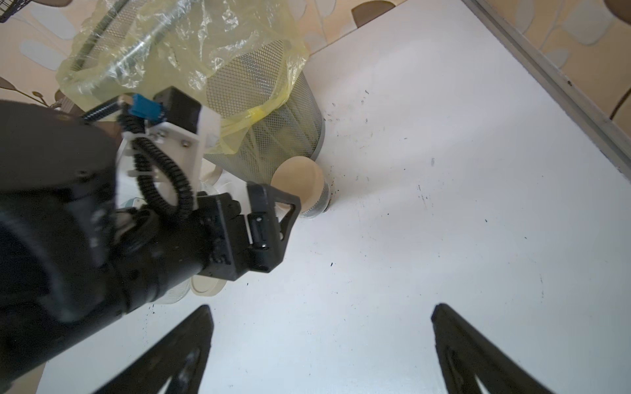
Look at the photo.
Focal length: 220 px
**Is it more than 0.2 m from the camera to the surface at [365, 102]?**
yes

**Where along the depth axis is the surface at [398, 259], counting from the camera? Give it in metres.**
0.303 m

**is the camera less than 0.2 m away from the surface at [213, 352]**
no

